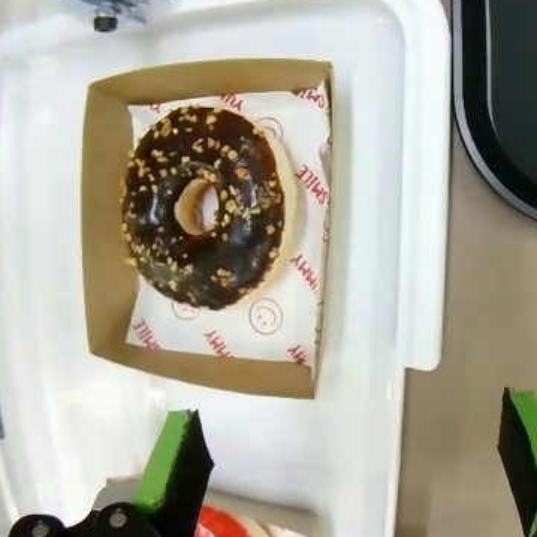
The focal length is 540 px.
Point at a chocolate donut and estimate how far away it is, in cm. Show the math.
Pixel: (204, 147)
Opposite edges: (194, 305), (222, 109)
Size in the image = sqrt((222 - 194)^2 + (305 - 109)^2) = 198 px
Physical size ≈ 8.8 cm
Depth = focal length * physical size / size in the image = 540 * 8.8 / 198 = 24.0 cm
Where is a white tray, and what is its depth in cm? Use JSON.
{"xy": [84, 415], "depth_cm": 32.2}
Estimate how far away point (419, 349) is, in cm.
22.3
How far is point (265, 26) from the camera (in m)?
0.244
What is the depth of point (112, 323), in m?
0.276
